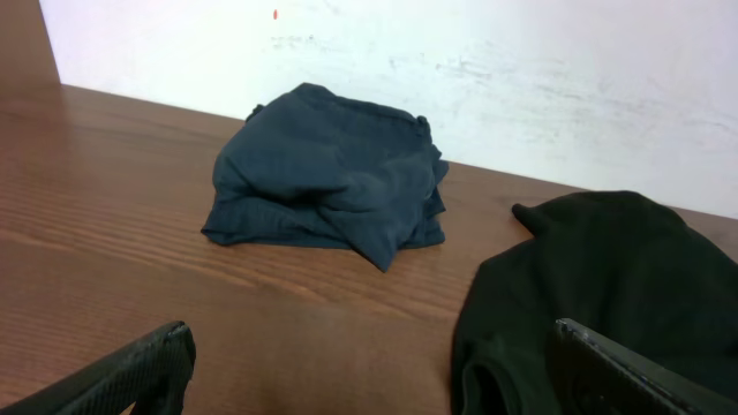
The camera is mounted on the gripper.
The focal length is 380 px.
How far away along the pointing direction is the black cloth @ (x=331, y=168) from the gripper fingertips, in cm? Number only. 25.6
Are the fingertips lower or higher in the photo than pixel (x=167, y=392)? higher
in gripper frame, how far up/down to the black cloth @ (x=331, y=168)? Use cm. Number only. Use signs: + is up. -4.8
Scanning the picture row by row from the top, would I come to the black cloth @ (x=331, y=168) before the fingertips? yes
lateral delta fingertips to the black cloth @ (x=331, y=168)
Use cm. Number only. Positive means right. -3.7
